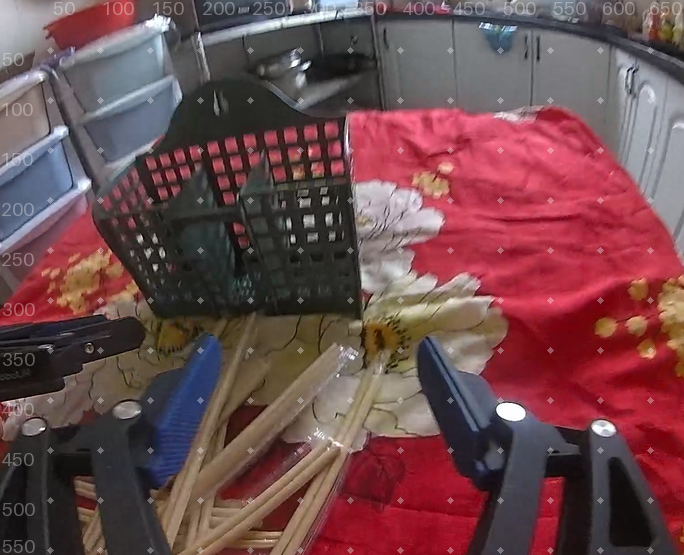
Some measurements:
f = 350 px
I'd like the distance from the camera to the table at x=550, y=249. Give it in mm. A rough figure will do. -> Around 251 mm.
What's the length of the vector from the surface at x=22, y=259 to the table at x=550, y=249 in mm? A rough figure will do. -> Around 1030 mm.
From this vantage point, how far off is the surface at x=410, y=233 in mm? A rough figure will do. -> Around 294 mm.
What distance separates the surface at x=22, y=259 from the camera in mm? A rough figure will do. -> Around 598 mm.
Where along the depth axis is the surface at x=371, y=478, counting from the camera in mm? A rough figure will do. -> Around 160 mm.
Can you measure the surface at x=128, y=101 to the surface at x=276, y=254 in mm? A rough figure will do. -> Around 824 mm.
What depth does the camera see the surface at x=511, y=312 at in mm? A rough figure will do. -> Around 204 mm.
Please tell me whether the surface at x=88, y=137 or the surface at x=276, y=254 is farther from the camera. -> The surface at x=88, y=137.
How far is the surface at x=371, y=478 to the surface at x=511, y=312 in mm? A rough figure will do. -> Around 130 mm.
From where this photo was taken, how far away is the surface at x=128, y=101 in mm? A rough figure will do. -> Around 690 mm.
